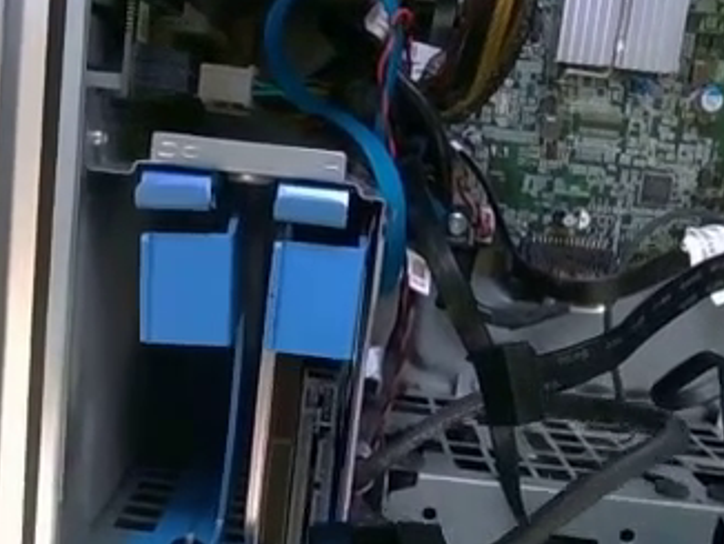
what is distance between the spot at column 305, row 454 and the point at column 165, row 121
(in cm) 9.5 centimetres
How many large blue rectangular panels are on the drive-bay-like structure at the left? Two.
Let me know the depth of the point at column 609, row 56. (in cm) 32.1 centimetres
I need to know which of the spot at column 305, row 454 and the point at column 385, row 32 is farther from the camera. the point at column 385, row 32
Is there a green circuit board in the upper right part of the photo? Yes, there is.
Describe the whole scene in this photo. The photo shows the inside of an open computer case. On the left is a metal bay with blue plastic parts, and a flat blue cable curves down beside it. Black cables cross the right side above a perforated metal surface, with a green circuit board and a silver finned part near the top.
